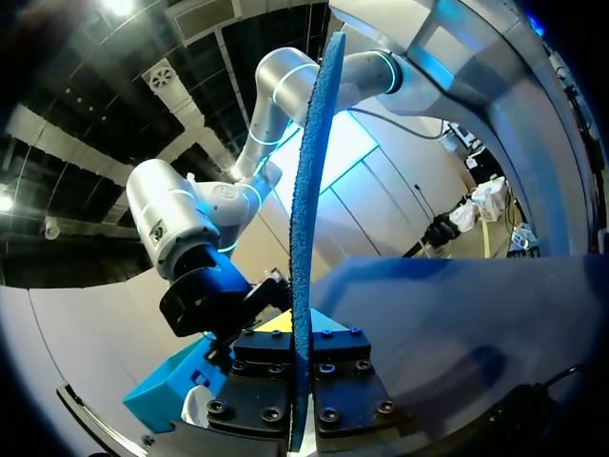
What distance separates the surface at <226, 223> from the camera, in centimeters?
31 cm
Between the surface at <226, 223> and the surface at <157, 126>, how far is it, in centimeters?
391 cm
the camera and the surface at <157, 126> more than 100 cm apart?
yep
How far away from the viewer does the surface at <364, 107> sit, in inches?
83 in
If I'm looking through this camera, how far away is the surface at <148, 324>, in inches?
66 in
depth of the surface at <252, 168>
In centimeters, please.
59 cm
